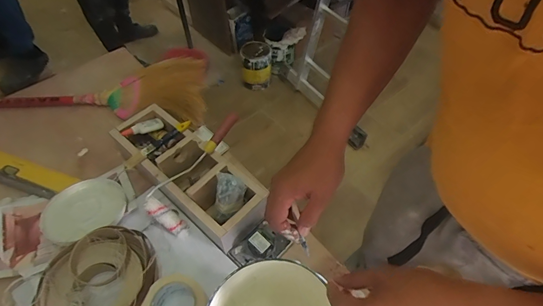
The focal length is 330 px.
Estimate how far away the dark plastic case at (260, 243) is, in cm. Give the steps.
Edge pixels: (238, 266), (274, 232)
True size ≈ 10.5 cm
Size in pixels = sqrt((274 - 238)^2 + (266 - 232)^2) = 50 px
Distance = focal length * true size / size in pixels = 330 * 10.5 / 50 = 69.3 cm
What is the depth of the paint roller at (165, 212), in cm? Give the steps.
Edge pixels: (234, 113), (175, 235)
True size ≈ 30.1 cm
Size in pixels = sqrt((234 - 175)^2 + (235 - 113)^2) = 136 px
Distance = focal length * true size / size in pixels = 330 * 30.1 / 136 = 73.0 cm
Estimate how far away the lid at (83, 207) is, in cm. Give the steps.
Edge pixels: (39, 227), (124, 191)
True size ≈ 20.4 cm
Size in pixels = sqrt((124 - 39)^2 + (227 - 191)^2) = 92 px
Distance = focal length * true size / size in pixels = 330 * 20.4 / 92 = 73.2 cm
